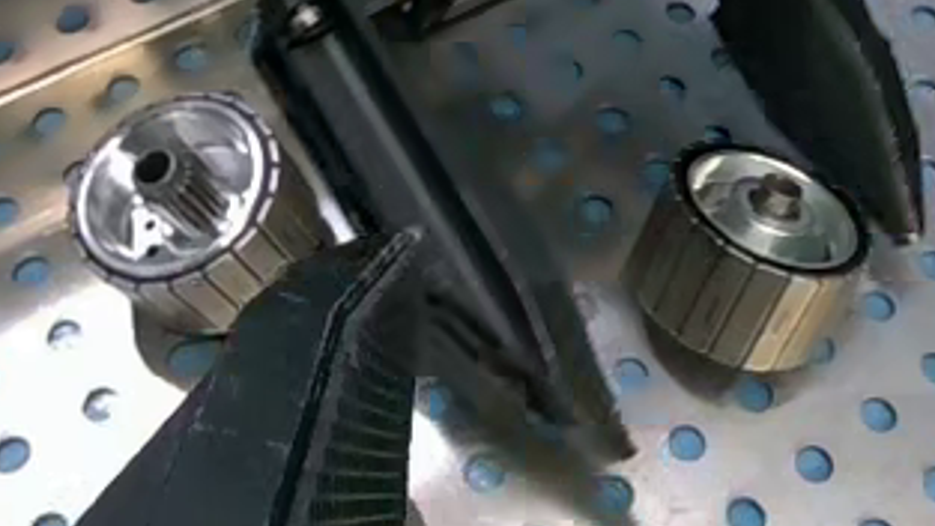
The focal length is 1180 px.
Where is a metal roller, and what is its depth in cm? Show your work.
Pixel: (748, 255)
Endpoints: (653, 212), (845, 308)
Span in pixels = √((845 - 653)² + (308 - 212)²) = 215 px
Actual span ≈ 3.3 cm
Depth = focal length × actual span / span in pixels = 1180 × 3.3 / 215 = 18.1 cm
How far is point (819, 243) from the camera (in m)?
0.184
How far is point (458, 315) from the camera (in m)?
0.159
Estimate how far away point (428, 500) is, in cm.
18.4
